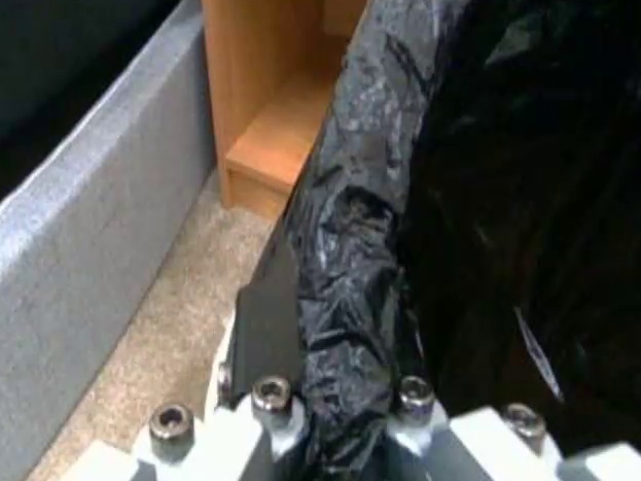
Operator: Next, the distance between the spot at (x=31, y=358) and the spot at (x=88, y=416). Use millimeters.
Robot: 93
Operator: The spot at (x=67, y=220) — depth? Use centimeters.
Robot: 44.7
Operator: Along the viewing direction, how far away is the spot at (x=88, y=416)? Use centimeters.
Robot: 50.3
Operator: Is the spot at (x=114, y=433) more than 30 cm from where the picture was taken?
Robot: Yep
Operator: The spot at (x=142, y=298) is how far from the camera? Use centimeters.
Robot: 58.9
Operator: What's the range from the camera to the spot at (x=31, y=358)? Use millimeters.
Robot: 434
